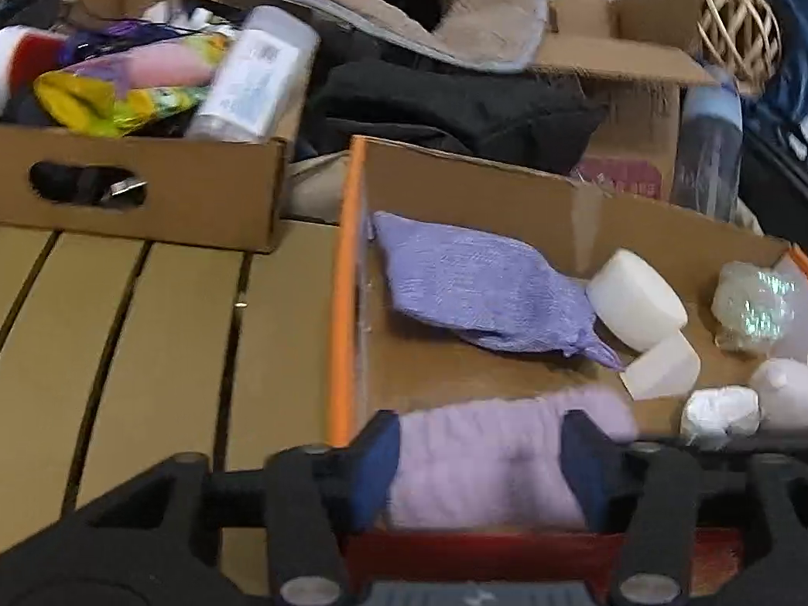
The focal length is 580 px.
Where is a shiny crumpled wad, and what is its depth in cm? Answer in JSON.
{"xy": [753, 302], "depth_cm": 35.5}
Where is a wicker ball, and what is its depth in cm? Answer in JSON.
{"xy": [736, 23], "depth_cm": 71.0}
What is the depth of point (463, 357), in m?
0.29
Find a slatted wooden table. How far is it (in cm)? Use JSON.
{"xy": [59, 346], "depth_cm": 20.9}
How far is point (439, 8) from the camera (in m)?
0.55
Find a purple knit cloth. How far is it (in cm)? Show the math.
Position in the image: (477, 292)
Edge pixels: (484, 348), (508, 238)
Size in the image = √((508 − 484)² + (348 − 238)²) = 113 px
Real size ≈ 5.9 cm
Distance from the camera = focal length × real size / size in the image = 580 × 5.9 / 113 = 30.3 cm
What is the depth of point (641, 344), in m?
0.32
